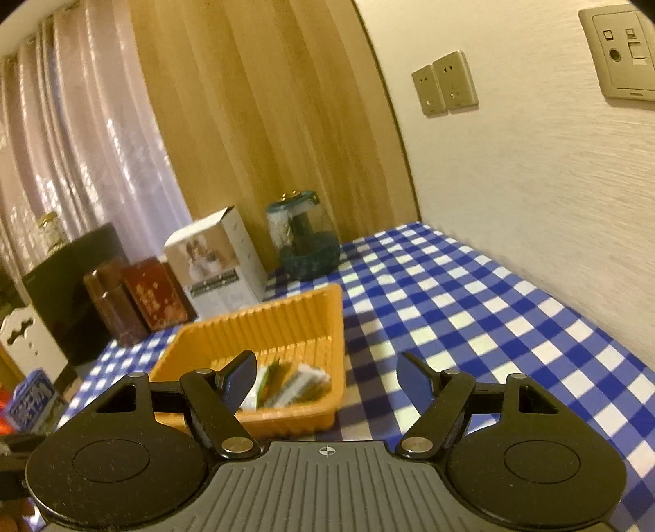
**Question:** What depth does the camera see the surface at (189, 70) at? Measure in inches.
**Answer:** 19.3 in.

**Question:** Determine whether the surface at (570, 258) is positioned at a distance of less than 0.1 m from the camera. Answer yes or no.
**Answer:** No.

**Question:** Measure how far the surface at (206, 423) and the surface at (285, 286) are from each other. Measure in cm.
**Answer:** 56.0 cm.

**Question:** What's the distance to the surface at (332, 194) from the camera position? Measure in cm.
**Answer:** 66.6 cm.

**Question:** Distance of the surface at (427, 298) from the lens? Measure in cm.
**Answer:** 43.3 cm.

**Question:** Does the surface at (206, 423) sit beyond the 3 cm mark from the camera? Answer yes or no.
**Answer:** Yes.

